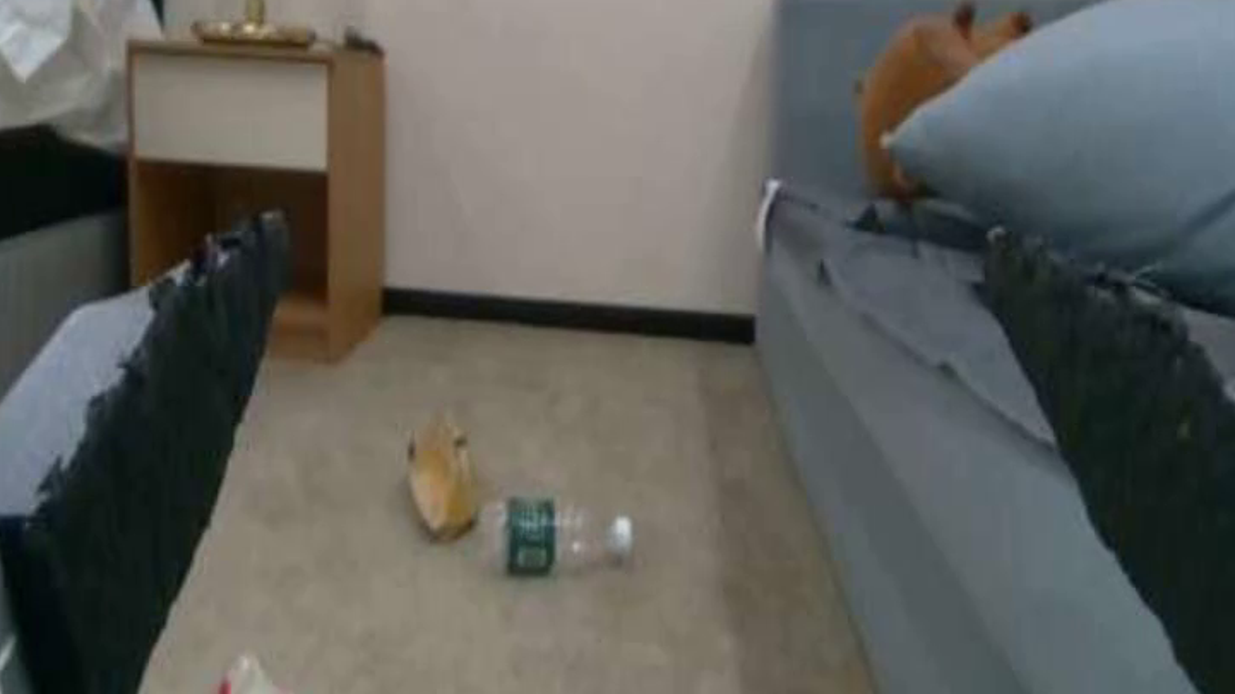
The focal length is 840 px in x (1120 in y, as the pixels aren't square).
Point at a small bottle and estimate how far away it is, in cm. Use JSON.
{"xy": [535, 533], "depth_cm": 96.4}
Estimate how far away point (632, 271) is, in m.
1.84
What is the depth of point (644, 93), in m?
1.79
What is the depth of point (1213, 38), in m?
0.74
